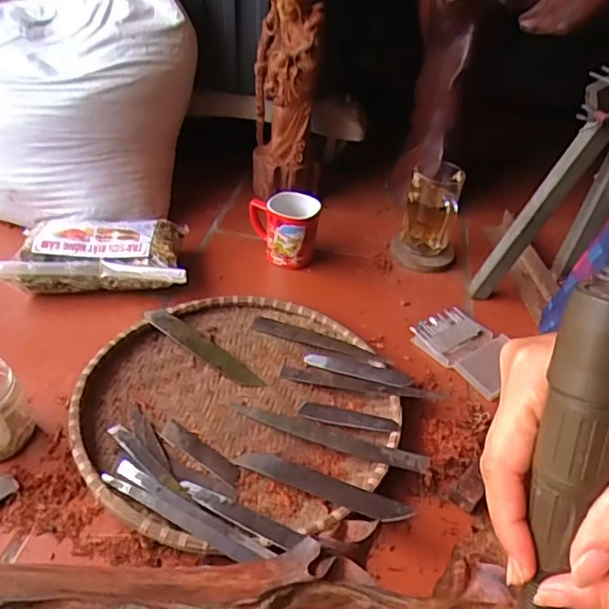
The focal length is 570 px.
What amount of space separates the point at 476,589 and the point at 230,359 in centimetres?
42.4

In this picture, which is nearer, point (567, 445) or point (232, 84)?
point (567, 445)

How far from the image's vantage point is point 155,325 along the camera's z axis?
2.323 feet

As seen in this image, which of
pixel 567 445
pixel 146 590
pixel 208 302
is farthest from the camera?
pixel 208 302

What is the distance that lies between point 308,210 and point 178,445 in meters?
0.414

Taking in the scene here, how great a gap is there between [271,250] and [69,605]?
651 mm

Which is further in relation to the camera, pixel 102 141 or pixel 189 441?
pixel 102 141

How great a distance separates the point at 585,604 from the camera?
0.210 meters

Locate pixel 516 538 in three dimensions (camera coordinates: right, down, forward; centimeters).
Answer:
(8.1, 9.0, 21.8)

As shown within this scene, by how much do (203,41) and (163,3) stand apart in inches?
4.43

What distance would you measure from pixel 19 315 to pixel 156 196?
280mm

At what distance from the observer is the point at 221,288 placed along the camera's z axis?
0.831 metres

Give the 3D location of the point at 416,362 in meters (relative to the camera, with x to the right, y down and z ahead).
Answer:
(0.141, 0.073, 0.715)

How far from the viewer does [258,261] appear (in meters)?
0.854

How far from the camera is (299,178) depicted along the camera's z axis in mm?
983

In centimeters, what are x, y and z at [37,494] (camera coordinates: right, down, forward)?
(-25.1, 17.9, 53.5)

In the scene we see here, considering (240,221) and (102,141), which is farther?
(240,221)

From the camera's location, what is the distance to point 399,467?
560mm

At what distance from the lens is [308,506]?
0.539 meters

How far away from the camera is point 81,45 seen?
86.2 centimetres

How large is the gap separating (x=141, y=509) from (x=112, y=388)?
0.547 feet

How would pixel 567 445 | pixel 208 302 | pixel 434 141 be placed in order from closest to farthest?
pixel 567 445
pixel 208 302
pixel 434 141

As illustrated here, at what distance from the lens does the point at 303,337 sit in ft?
2.333
